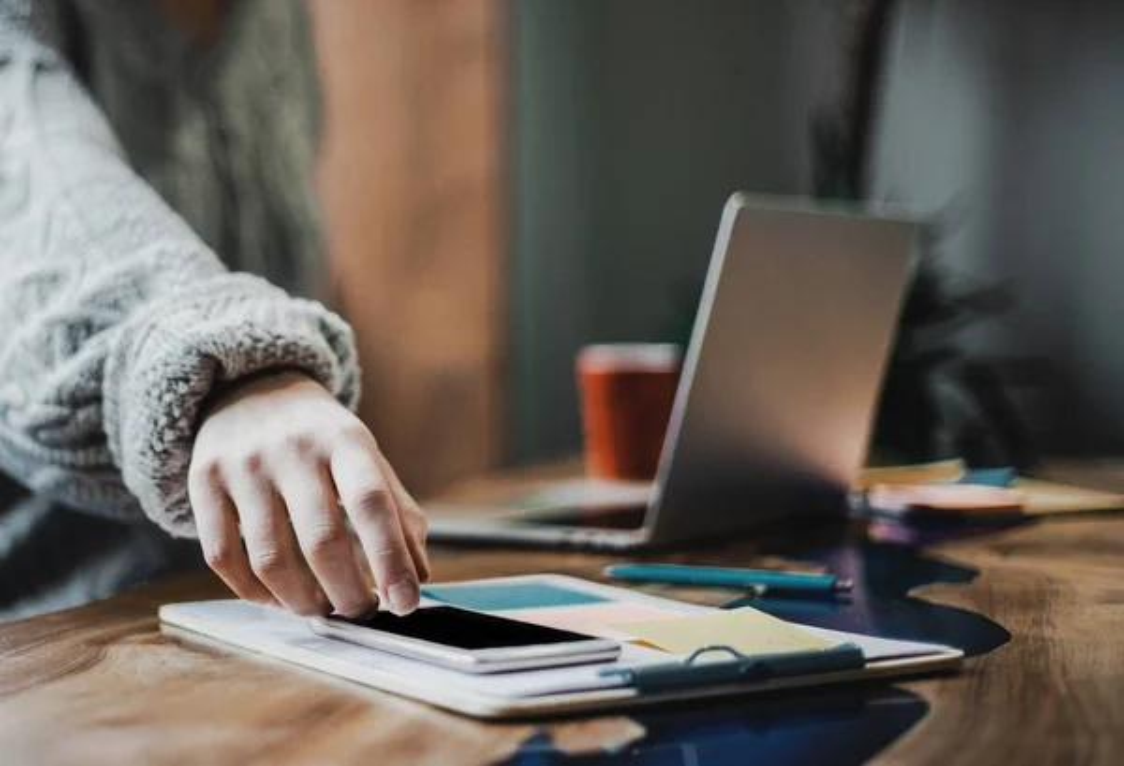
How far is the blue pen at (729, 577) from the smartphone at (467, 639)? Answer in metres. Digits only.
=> 0.254
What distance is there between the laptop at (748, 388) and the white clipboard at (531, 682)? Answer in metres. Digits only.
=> 0.474
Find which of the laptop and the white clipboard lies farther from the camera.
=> laptop
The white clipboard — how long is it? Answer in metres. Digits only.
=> 0.307
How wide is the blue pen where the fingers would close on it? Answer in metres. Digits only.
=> 0.008
